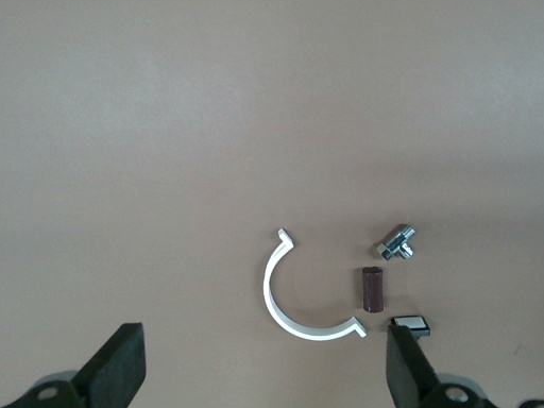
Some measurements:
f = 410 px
**camera to the spot at (147, 340) distance pls**
0.647 metres.

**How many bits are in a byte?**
Eight bits

**Report the depth value at the spot at (128, 350).**
0.139 metres.

**What depth would a depth sensor at the camera report for the spot at (496, 186)?**
0.577 metres.

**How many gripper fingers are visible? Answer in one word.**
Two

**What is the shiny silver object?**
It is a small metal fitting with several short arms.

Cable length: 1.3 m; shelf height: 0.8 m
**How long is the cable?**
1.3 m

**From the camera's point of view, is the white curved clip seen at (316, 334) more than 0.3 metres away? True or false?**
True.

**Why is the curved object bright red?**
It isn't red; it's white.

